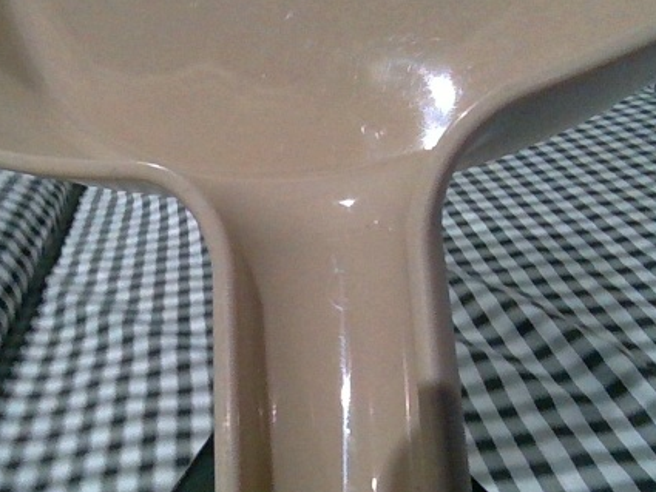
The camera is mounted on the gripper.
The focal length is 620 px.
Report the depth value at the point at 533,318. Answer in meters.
0.428
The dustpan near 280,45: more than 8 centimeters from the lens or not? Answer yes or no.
yes
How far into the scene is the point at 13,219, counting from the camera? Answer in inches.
21.0
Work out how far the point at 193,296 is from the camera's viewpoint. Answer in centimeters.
49.8
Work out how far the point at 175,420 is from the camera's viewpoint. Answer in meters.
0.372
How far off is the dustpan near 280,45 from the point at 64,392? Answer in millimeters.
332
